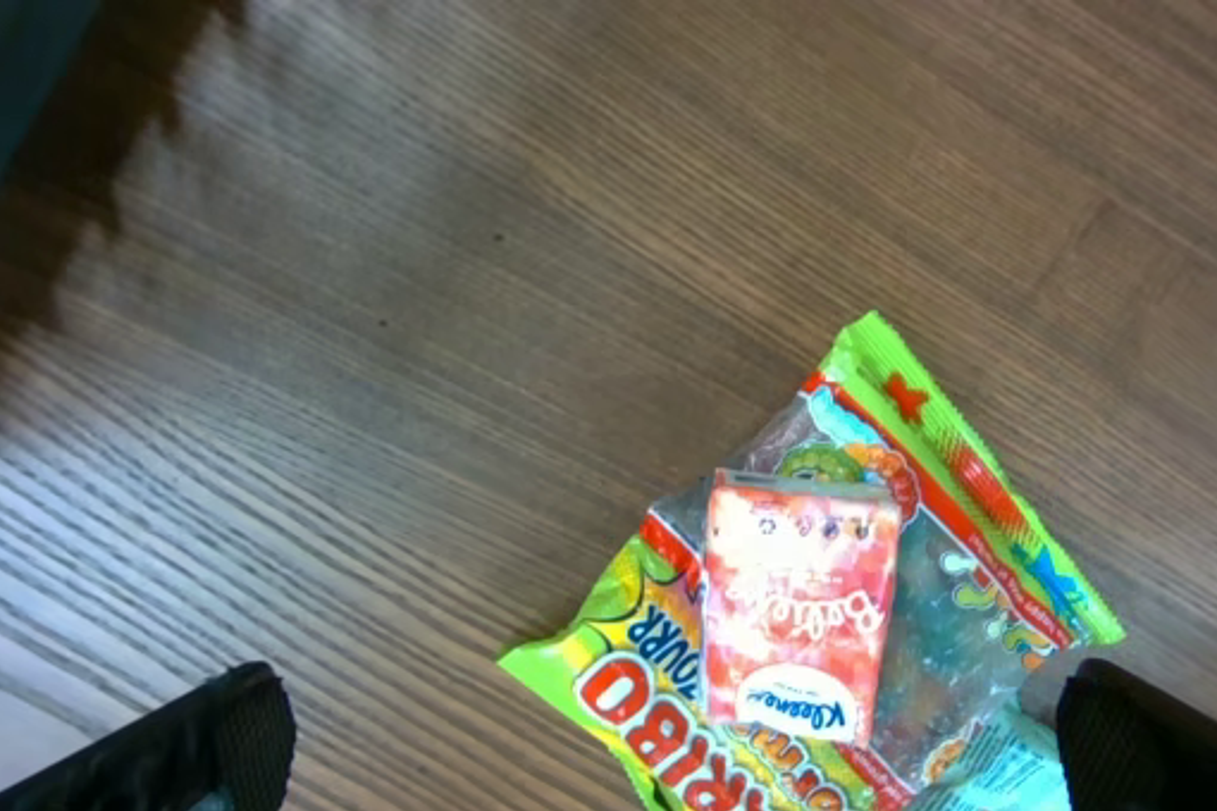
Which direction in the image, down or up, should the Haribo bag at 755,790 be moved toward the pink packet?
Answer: Up
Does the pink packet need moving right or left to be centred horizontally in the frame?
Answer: Left
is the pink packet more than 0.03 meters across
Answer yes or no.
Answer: Yes
